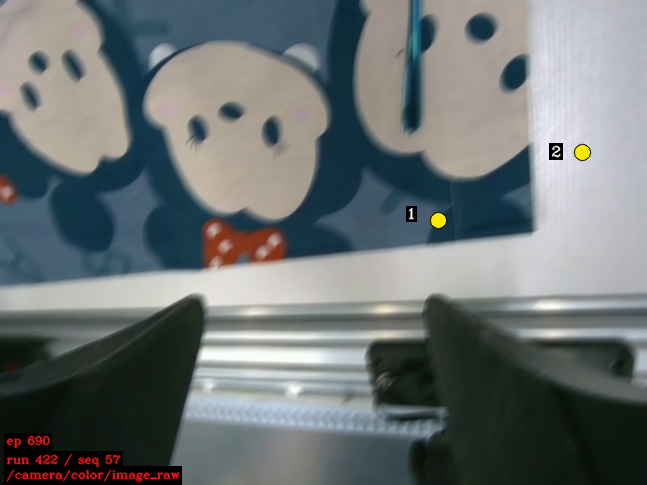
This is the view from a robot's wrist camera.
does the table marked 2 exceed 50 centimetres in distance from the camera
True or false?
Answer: false
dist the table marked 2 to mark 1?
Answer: 9.6 centimetres
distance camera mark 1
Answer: 28.1 centimetres.
